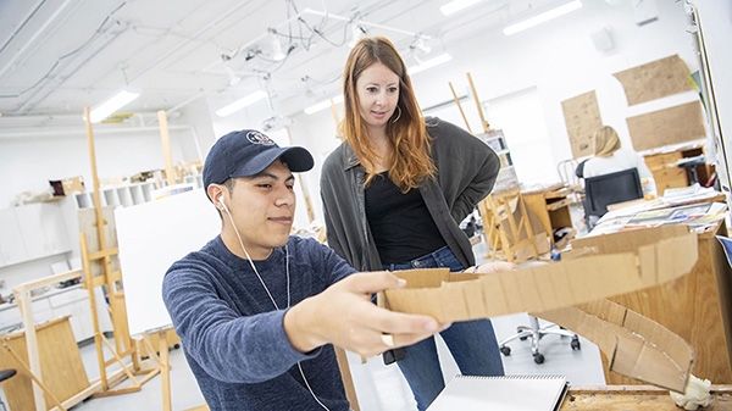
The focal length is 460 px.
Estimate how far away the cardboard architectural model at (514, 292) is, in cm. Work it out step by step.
Edge pixels: (393, 271), (695, 358)
True size ≈ 28.3 cm
Apparent size = √((695 − 393)² + (358 − 271)²) = 314 px
Depth = focal length × true size ÷ apparent size = 460 × 28.3 ÷ 314 = 41.5 cm
